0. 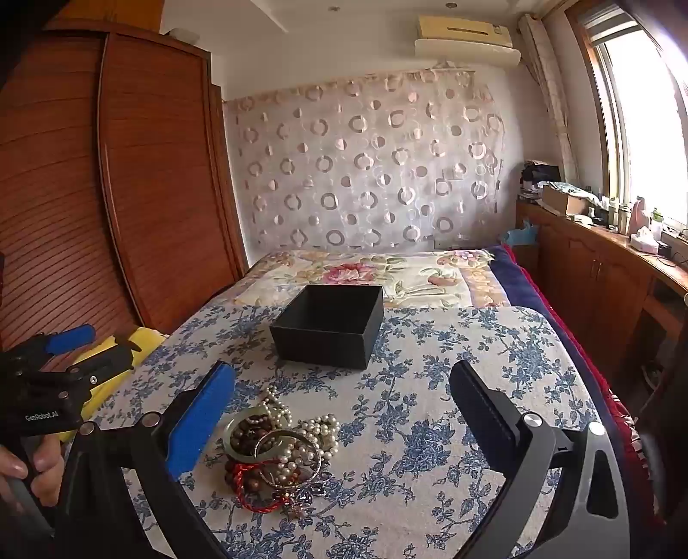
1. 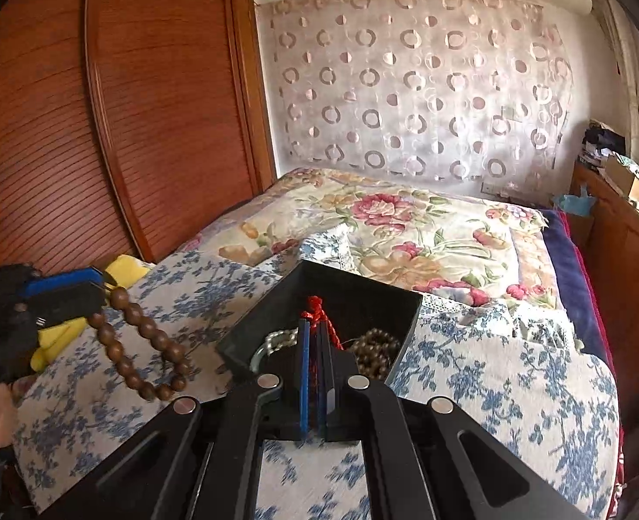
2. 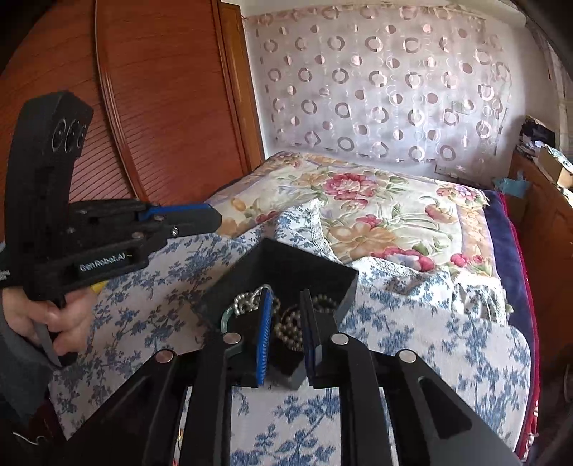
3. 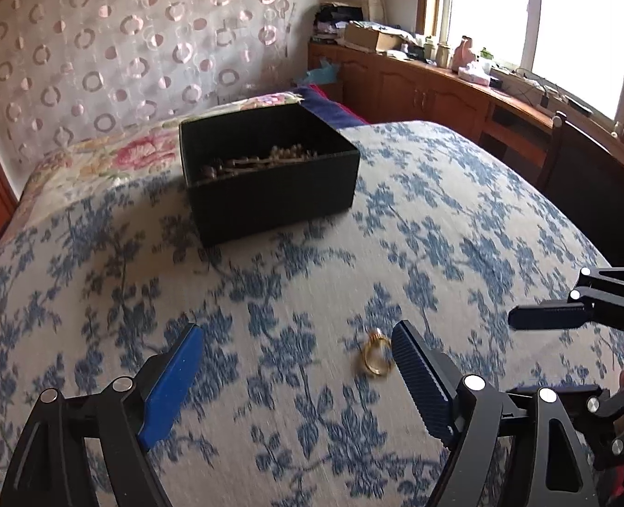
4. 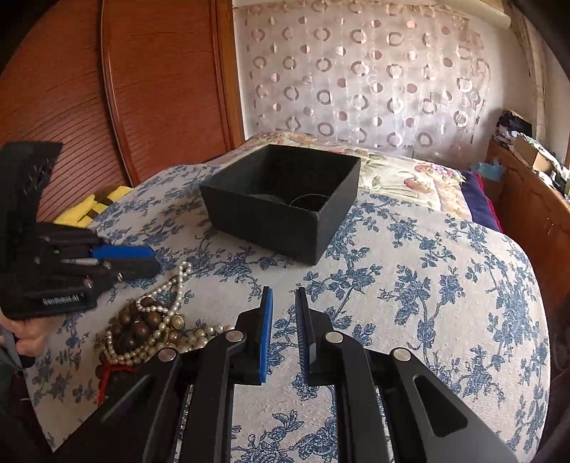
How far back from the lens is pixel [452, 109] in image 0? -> About 5.3 ft.
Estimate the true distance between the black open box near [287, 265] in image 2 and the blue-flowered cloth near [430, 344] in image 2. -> About 0.6 ft.
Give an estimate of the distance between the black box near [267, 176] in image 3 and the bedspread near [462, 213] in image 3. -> About 0.6 ft.
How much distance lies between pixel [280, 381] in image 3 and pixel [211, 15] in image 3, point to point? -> About 7.0 ft.
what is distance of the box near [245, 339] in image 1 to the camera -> About 0.7 ft.
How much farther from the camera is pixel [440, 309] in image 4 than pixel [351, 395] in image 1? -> 0.2 ft.
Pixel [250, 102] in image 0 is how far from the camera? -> About 6.0 ft.
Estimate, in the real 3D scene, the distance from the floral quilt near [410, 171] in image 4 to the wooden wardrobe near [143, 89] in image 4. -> About 4.5 ft.
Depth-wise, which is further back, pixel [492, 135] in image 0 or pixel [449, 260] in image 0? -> Pixel [492, 135] in image 0.
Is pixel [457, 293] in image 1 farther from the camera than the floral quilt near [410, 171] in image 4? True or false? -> False.
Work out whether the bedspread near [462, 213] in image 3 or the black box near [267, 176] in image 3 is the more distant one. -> The bedspread.
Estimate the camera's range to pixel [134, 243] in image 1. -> About 2.6 ft.
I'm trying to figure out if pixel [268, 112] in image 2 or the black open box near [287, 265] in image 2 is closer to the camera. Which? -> The black open box near [287, 265] in image 2.
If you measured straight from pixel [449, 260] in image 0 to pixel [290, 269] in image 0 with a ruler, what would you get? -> About 2.8 ft.
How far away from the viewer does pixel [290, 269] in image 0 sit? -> About 4.7 ft.
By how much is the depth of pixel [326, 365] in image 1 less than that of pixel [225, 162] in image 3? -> 0.6 ft.
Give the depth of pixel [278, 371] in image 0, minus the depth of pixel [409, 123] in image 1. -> -4.3 ft.
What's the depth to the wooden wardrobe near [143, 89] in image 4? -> About 2.1 ft.
